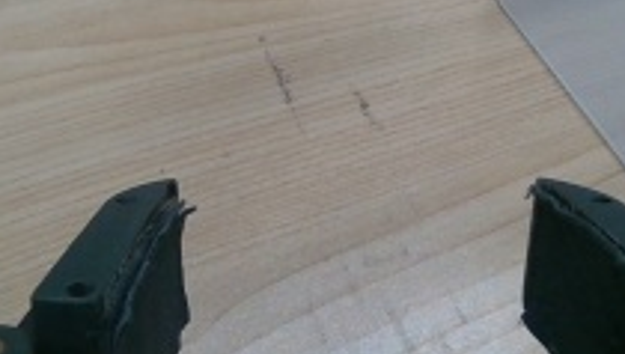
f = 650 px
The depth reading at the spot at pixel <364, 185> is 188 mm.
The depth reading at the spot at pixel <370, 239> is 179 mm.
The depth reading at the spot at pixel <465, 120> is 201 mm.
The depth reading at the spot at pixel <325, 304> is 169 mm.
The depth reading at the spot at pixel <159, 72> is 206 mm.
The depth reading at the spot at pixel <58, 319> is 68 mm.
